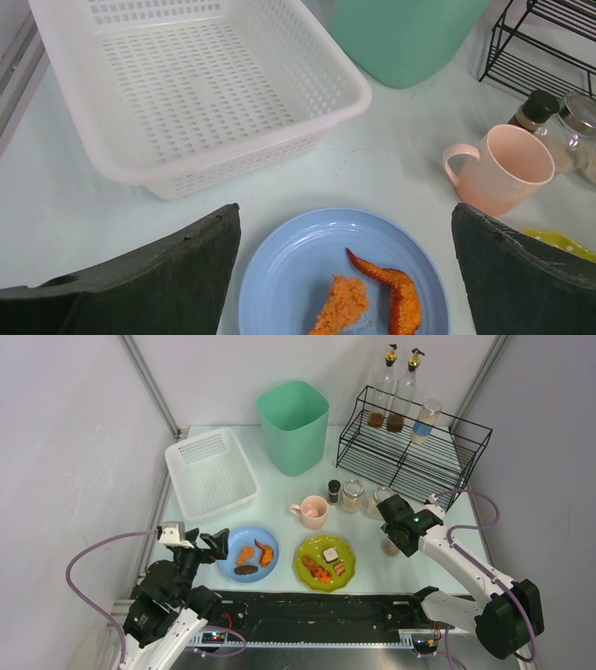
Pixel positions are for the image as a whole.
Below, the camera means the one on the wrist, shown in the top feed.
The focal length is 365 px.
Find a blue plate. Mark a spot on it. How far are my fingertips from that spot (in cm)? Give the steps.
Where the fingertips would meet: at (345, 213), depth ~ 14.9 cm
Blue plate: at (280, 293), depth ~ 34.1 cm
Ahead = object depth - fingertip depth = 34.1 - 14.9 = 19.2 cm
Right of the fingertips ~ -6.3 cm
Down from the fingertips ~ 10.0 cm
Distance = sqrt(ahead**2 + right**2 + down**2) = sqrt(19.2**2 + (-6.3)**2 + 10.0**2) = 22.5 cm
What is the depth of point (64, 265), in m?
0.31
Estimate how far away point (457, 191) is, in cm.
47.0
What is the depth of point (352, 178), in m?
0.45
